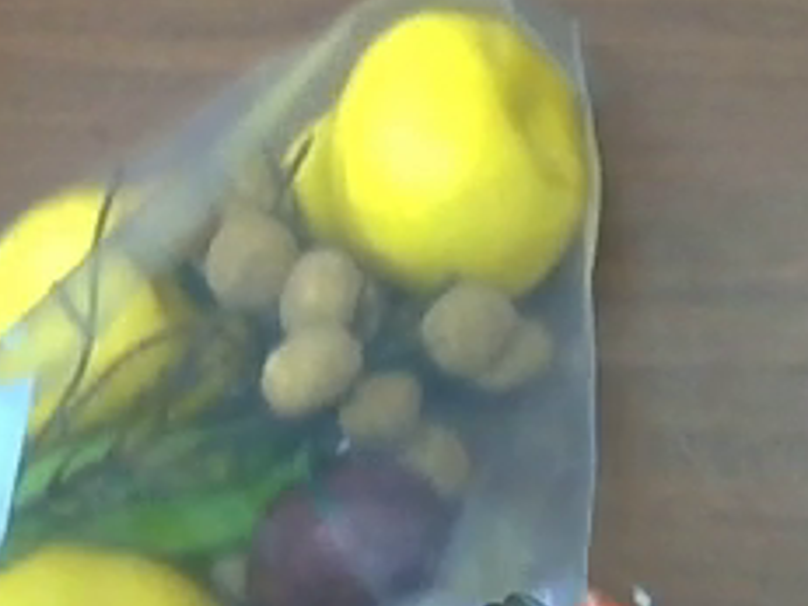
Q: the lemon near <456, 162>, width
A: I'd say 2.7 inches.
Q: What depth does the camera see the lemon near <456, 162> at?
A: 13.1 inches, roughly.
